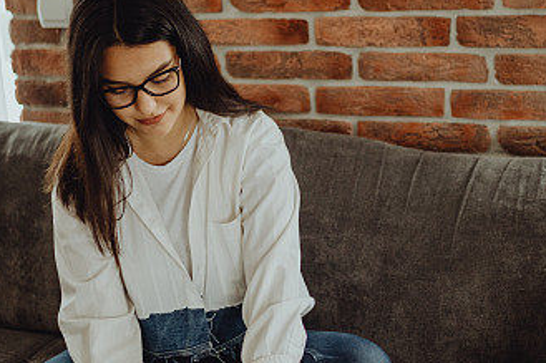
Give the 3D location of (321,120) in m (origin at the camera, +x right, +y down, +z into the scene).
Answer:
(0.11, -0.14, 2.41)

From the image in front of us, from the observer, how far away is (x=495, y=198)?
1.93 m

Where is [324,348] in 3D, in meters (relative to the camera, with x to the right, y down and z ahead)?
(0.09, 0.28, 1.78)

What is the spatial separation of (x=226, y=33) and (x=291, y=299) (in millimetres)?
947

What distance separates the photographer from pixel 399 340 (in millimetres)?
1949

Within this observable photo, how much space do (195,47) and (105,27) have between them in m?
0.17

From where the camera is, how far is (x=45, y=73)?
2.71 metres

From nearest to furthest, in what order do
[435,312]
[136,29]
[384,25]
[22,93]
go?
[136,29] < [435,312] < [384,25] < [22,93]

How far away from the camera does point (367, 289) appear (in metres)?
1.97

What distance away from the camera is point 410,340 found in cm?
194

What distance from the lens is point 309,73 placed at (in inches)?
94.4

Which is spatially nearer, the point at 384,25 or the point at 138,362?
the point at 138,362

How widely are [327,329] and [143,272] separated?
427 mm

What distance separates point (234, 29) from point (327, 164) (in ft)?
1.71

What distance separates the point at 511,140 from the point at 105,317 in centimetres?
97

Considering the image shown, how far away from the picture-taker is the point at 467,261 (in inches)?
75.0

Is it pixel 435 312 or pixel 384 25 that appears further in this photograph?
pixel 384 25

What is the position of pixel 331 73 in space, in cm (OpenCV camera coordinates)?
(13, -24, 237)

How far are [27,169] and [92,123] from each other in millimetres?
668

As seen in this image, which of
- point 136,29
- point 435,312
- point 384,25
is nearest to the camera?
point 136,29

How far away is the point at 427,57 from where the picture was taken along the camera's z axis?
2.26 meters

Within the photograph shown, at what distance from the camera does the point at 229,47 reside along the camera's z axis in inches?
97.1

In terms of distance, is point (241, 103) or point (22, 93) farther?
point (22, 93)
